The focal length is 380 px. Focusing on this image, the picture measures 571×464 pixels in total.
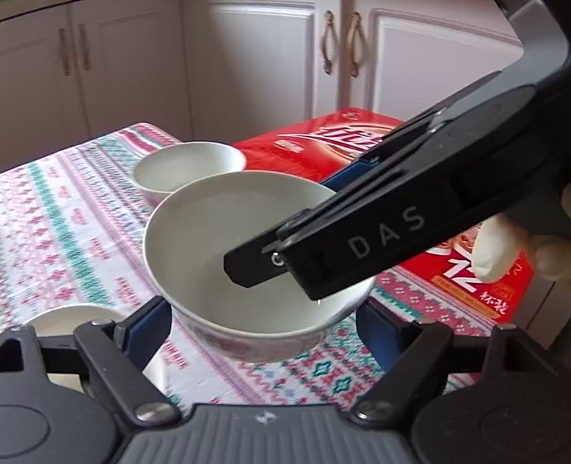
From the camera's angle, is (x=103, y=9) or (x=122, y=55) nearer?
(x=103, y=9)

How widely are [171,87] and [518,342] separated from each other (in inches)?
49.83

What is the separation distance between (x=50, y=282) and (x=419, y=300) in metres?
0.313

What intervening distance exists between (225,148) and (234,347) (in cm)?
28.6

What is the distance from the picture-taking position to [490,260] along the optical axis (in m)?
0.131

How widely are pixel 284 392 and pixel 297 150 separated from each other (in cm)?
36.5

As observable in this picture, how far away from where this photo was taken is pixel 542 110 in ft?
0.238

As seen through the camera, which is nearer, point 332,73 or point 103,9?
point 332,73

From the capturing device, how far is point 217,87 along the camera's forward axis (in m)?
1.093

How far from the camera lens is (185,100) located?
4.012 feet

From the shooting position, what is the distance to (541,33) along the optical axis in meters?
0.089

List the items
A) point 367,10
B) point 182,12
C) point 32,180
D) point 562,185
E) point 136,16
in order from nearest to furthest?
point 562,185, point 32,180, point 367,10, point 136,16, point 182,12

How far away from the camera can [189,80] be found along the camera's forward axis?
3.876 ft

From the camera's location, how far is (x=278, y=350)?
0.126 meters

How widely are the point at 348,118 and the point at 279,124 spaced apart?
0.387m

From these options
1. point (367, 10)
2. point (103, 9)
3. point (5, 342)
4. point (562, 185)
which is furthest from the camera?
point (103, 9)

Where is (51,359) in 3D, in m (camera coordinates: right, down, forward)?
(-0.062, 0.035, 0.082)

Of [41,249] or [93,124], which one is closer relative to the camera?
[41,249]

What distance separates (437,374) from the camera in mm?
79

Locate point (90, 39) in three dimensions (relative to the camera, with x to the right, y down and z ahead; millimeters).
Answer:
(-559, -551, 872)

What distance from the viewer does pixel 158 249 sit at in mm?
161

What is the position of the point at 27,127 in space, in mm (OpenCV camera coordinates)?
(-732, -289, 852)

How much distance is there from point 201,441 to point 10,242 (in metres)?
0.393
